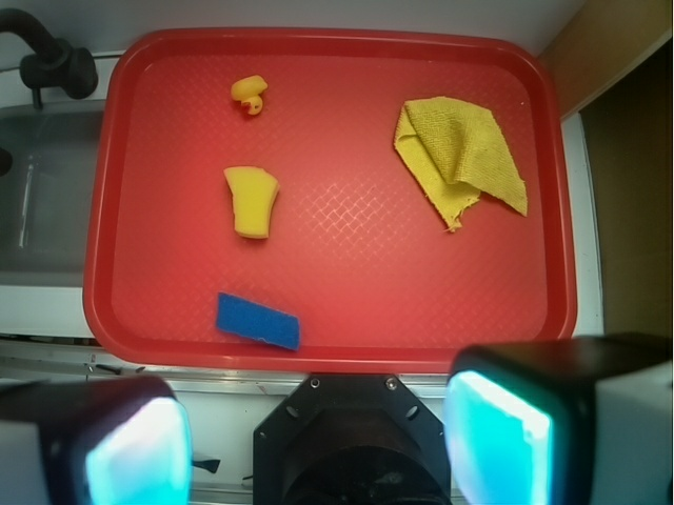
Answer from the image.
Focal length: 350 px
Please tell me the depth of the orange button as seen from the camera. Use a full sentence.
This image doesn't seem to have an orange button in it.
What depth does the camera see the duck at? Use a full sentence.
The camera's distance to the duck comes out to 300 mm.
